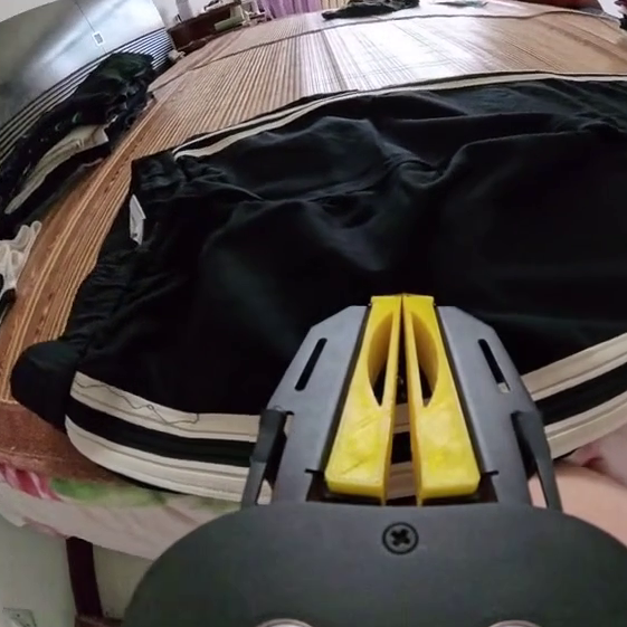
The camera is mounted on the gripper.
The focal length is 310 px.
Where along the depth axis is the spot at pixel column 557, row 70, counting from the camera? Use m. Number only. 0.41
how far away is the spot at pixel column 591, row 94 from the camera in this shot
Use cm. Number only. 33
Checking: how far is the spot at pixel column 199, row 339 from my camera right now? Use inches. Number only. 10
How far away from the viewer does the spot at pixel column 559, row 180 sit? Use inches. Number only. 9
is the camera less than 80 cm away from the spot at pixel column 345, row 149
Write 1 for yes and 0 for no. 1
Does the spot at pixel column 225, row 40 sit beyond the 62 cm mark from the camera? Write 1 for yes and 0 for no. 1
